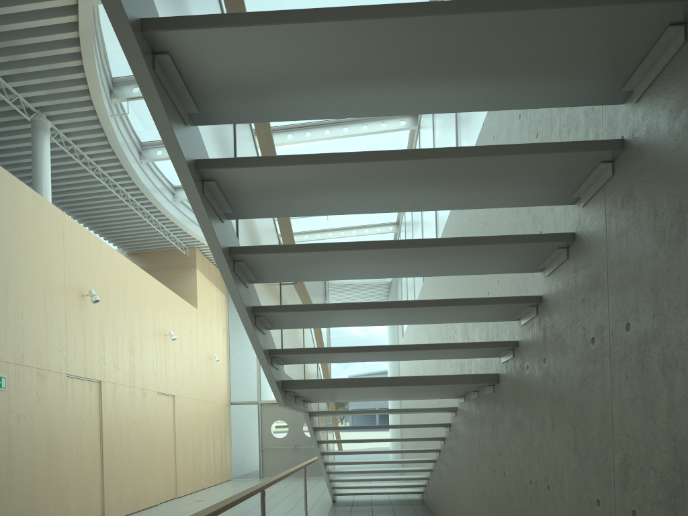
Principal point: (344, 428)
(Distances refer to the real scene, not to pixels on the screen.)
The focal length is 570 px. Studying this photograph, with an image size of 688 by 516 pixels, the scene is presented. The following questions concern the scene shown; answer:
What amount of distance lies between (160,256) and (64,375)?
6.77 meters

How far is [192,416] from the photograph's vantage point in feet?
40.6

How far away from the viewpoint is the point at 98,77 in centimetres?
647

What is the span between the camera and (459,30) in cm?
160

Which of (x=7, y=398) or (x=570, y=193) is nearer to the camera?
(x=570, y=193)

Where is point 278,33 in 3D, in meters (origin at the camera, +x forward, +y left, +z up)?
(1.59, 0.18, 1.10)

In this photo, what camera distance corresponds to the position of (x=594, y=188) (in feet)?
7.35

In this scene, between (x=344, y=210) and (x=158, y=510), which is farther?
(x=158, y=510)

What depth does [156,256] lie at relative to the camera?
13057 mm

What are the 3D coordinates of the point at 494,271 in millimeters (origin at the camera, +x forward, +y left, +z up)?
(2919, -768, 803)

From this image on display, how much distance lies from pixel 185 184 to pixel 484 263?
4.74ft

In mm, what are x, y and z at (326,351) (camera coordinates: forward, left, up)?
(3489, 105, 476)

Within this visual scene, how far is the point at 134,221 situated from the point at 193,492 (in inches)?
220

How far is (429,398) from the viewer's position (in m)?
5.49

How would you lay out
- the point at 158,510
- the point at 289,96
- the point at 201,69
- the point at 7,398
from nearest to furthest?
the point at 201,69, the point at 289,96, the point at 7,398, the point at 158,510

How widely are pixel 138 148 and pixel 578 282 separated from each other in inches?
343

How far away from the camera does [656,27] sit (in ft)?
5.28

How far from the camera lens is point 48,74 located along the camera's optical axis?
21.1ft

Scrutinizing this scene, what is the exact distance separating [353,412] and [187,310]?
25.1 ft

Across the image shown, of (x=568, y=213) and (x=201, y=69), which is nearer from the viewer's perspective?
(x=201, y=69)

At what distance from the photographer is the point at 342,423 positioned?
1584 centimetres

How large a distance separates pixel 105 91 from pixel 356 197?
6.49 meters

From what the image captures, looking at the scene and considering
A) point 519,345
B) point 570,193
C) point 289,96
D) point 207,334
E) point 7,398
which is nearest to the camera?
point 289,96
